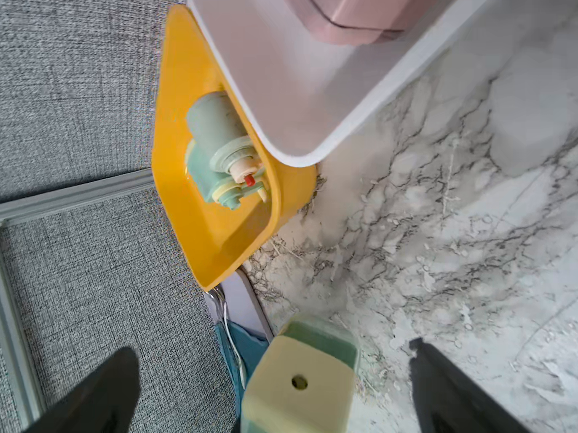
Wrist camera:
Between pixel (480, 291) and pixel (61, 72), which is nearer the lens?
pixel (480, 291)
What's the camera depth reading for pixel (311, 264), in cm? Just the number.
35.8
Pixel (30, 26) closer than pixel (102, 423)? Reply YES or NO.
NO
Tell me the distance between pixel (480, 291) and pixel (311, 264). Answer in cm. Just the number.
18.3
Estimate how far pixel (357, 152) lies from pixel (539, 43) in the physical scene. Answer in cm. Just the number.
12.9
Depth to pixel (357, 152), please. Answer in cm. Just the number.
25.5
